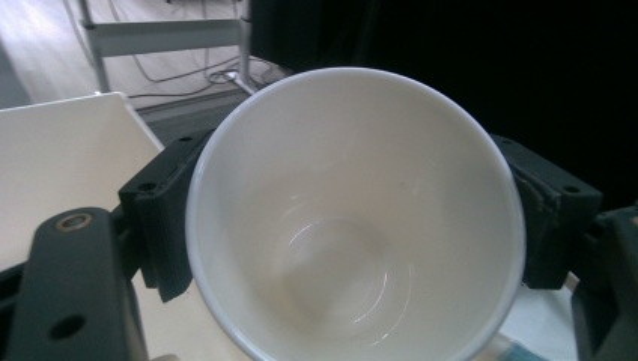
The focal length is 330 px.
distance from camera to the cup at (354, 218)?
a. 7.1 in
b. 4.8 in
b.
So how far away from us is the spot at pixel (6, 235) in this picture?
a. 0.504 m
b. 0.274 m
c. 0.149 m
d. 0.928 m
b.
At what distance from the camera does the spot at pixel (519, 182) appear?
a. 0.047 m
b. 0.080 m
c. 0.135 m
b.
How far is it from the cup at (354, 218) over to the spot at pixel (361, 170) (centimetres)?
2.0 cm
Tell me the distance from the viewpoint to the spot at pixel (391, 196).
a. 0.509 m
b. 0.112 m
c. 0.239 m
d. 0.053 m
b.
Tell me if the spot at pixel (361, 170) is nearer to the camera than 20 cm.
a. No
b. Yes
b.
